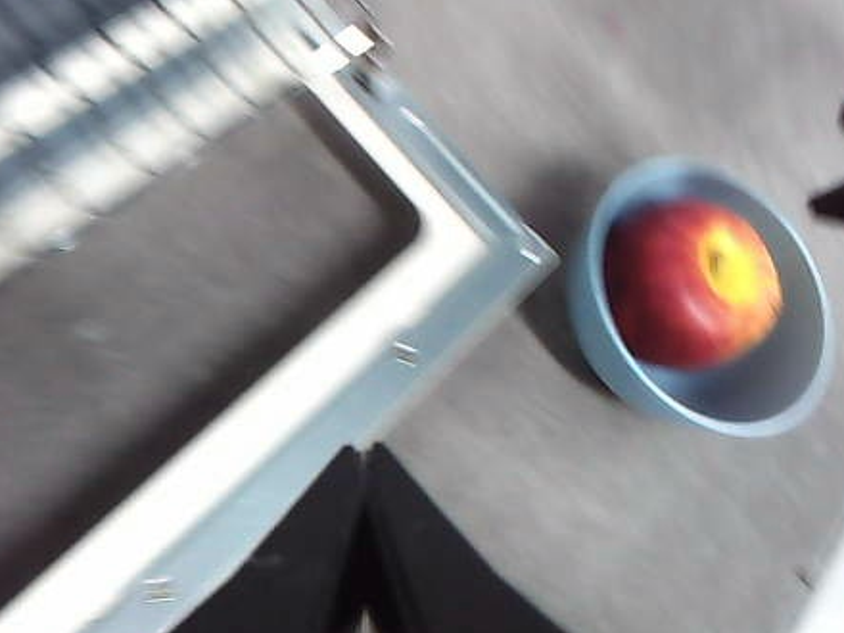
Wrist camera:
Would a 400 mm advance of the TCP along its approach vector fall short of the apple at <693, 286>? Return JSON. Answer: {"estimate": false}
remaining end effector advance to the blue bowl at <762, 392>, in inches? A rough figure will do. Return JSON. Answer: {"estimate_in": 9}
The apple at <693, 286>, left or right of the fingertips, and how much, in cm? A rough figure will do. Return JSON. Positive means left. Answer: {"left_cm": -14}
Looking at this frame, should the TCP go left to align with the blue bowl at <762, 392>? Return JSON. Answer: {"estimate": false}
